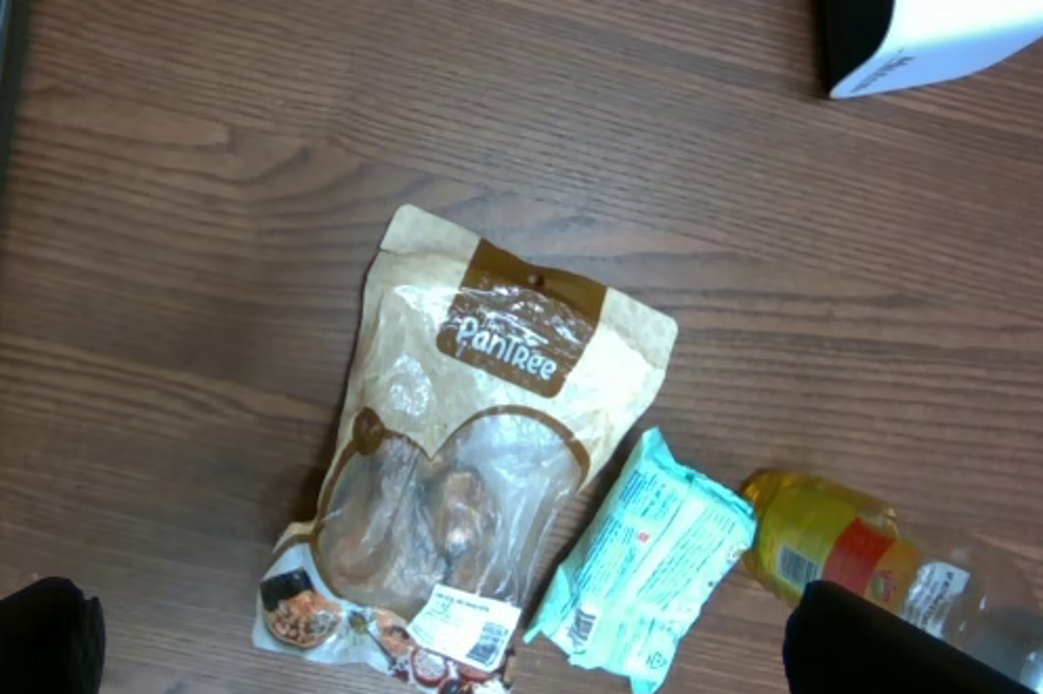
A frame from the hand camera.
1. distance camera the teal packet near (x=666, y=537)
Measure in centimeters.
33.6 cm.
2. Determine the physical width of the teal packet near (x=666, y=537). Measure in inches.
2.8 in.
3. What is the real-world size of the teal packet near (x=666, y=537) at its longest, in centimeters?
11.6 cm.
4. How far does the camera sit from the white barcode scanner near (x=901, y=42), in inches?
11.5 in.
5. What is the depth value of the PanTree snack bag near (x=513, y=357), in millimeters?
332 mm.
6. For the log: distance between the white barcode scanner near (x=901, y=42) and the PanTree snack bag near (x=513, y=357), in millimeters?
217 mm.
